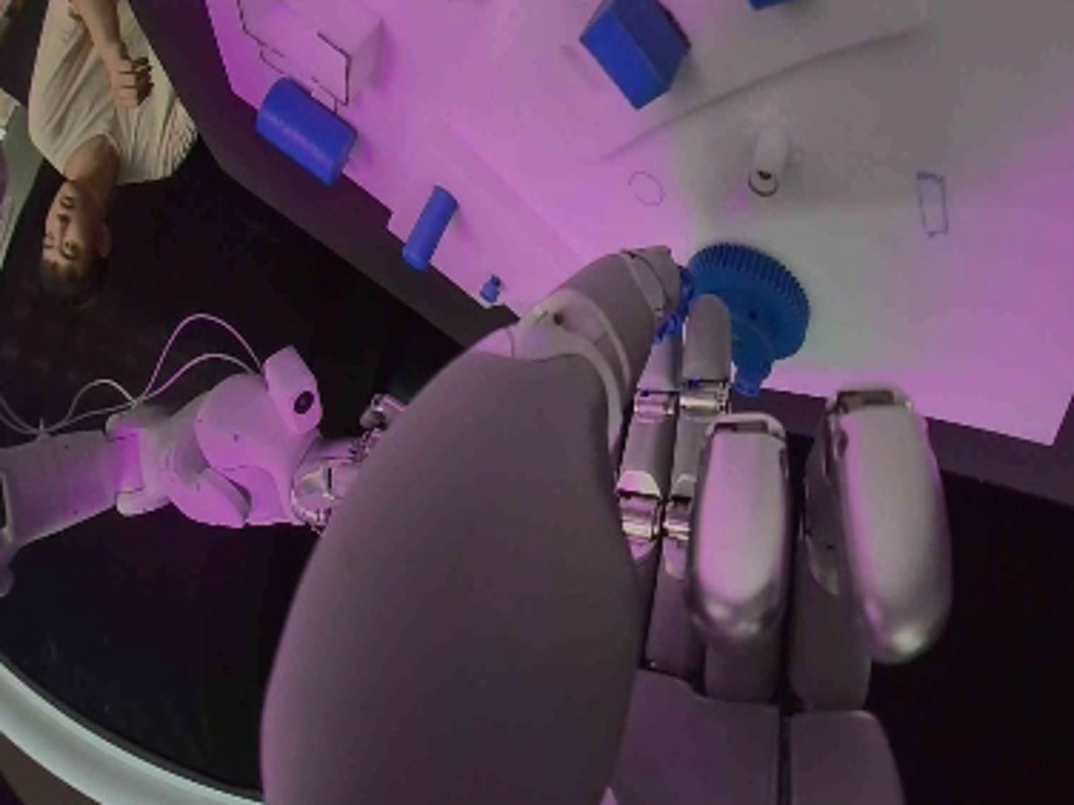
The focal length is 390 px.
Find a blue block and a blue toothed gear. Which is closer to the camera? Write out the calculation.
Blue block: pixel (629, 35), depth: about 6.7 cm
Blue toothed gear: pixel (766, 306), depth: about 14.2 cm
Compare the depths: 6.7 < 14.2
Closer: blue block
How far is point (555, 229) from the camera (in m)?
0.195
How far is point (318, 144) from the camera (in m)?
0.174
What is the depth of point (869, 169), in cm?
7.9
